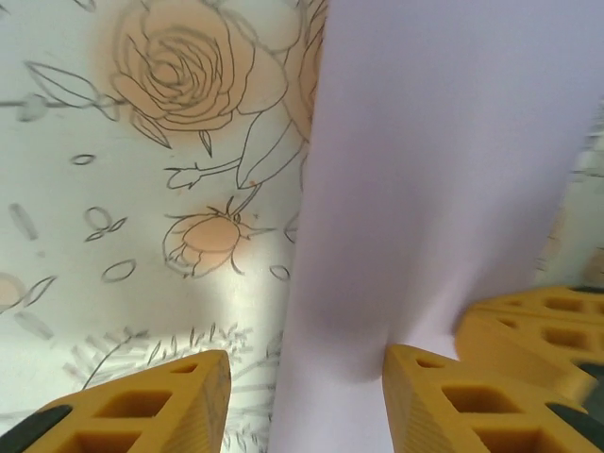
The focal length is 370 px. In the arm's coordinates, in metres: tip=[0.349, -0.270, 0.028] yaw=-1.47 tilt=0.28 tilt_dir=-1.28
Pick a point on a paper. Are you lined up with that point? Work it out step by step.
Paper: pixel (456, 109)
Going straight down, the gripper lands at: (291, 330)
Error right in the image ≈ 0.043 m
Error up in the image ≈ 0.059 m
Image right, in the arm's axes = (cos(yaw), sin(yaw)) = (cos(-1.47), sin(-1.47)) = (0.101, -0.995)
Image up, in the arm's axes = (-sin(yaw), cos(yaw)) = (0.995, 0.101)
Move = error right × image right + error up × image up = 0.043 × (0.101, -0.995) + 0.059 × (0.995, 0.101) = (0.063, -0.037) m
Target = tip + move = (0.349, -0.270) + (0.063, -0.037) = (0.412, -0.307) m
Length of the move = √(0.063² + (-0.037)²) = 0.073 m
Lined up (within 0.02 m)? 0.073 ≥ 0.02, so no
